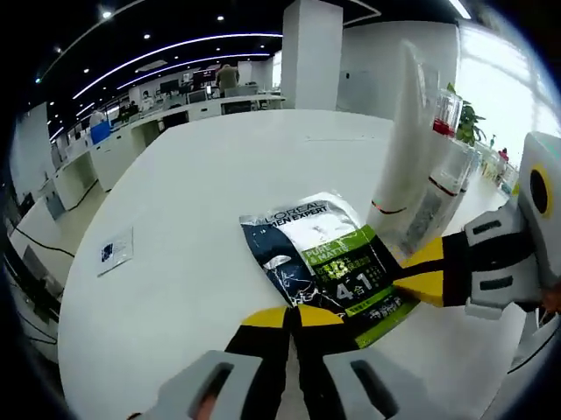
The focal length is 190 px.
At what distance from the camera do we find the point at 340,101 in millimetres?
2722

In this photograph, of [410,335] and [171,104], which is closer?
[410,335]

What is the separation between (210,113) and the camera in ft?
5.442

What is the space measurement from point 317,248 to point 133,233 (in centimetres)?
21.8

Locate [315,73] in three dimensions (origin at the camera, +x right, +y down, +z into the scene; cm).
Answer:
(34.7, -196.3, 185.5)

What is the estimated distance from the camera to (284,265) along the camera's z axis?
147 millimetres

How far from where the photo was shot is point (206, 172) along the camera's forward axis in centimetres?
27.6

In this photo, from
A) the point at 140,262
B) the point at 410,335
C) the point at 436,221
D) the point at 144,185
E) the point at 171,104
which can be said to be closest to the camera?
the point at 410,335

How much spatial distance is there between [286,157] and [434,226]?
263 mm

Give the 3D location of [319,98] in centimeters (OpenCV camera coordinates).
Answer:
(42.1, -169.2, 212.3)

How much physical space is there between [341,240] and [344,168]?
0.173 metres

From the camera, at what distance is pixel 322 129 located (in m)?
0.513

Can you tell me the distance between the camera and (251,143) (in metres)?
0.380

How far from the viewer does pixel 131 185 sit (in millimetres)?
259

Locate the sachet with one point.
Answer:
(323, 259)

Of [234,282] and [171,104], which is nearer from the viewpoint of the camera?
[234,282]

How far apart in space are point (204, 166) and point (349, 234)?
26.6 cm

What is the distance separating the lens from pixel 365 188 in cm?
25.0
